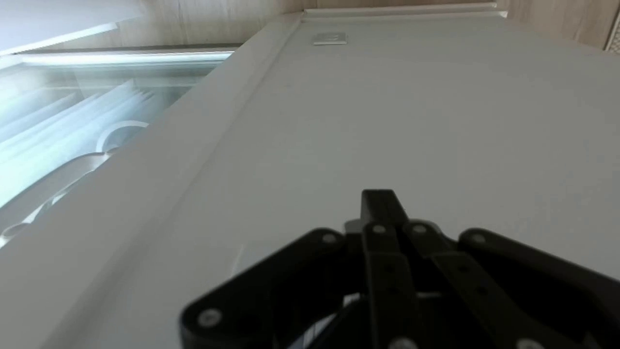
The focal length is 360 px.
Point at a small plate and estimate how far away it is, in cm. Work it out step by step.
Pixel: (330, 39)
Edge pixels: (313, 39), (346, 38)
Apparent size = sqrt((346 - 313)^2 + (39 - 38)^2) = 33 px
Actual size: about 7.4 cm
Depth = focal length * actual size / apparent size = 360 * 7.4 / 33 = 80.7 cm
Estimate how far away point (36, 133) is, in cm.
106.6
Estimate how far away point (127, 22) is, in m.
1.246
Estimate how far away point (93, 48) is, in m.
1.298
